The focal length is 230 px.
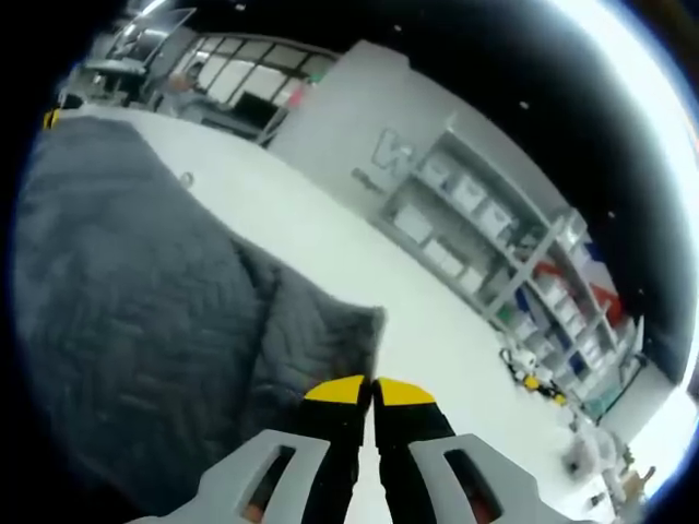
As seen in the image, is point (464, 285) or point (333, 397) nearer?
point (333, 397)

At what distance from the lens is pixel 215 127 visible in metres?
1.714

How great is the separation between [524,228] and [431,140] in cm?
155.8

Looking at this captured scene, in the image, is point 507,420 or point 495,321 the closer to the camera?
point 507,420

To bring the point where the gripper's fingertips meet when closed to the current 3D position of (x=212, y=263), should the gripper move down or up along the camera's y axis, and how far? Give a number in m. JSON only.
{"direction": "up", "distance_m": 0.062}

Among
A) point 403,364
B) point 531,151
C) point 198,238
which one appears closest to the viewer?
point 198,238

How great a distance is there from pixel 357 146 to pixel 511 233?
2.126m

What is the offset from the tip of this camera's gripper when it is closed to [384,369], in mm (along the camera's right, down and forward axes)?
(11, 49, 102)

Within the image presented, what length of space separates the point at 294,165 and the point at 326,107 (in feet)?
2.817

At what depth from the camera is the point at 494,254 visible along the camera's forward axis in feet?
8.186

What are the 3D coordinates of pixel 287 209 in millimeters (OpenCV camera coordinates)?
(-160, -130, 458)

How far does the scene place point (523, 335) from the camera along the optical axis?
7.051ft

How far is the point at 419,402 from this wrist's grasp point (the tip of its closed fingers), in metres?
0.049

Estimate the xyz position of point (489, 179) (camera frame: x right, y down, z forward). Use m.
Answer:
(1.338, -0.973, 2.082)

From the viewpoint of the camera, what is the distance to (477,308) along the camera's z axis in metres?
2.196

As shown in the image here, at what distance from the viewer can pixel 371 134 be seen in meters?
2.425

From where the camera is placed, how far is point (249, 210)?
32.8 centimetres

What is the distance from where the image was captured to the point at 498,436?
0.757ft

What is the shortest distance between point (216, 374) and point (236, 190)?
351 millimetres

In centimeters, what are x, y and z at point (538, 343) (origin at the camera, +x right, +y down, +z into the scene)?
(216.3, 90.0, 217.6)

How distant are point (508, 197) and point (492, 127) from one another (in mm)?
997

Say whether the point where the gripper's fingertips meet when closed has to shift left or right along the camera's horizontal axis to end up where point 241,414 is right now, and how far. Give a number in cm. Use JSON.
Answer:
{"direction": "left", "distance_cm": 8.1}

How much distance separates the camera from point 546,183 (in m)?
2.169

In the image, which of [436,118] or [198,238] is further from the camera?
[436,118]

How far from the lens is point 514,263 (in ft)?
6.285

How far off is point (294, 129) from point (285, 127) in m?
0.135

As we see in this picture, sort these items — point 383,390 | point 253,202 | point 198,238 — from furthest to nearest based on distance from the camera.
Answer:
point 253,202 > point 198,238 > point 383,390
